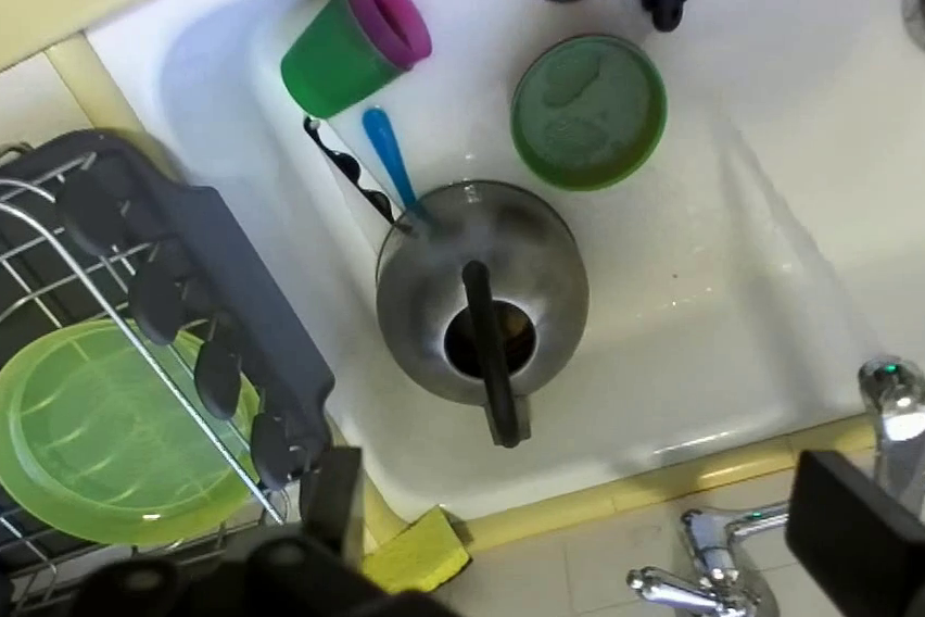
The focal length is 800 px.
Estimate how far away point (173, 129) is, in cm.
53.8
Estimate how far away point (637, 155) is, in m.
0.645
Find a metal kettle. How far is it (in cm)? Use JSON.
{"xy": [483, 273], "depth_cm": 59.4}
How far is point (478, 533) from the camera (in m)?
0.743
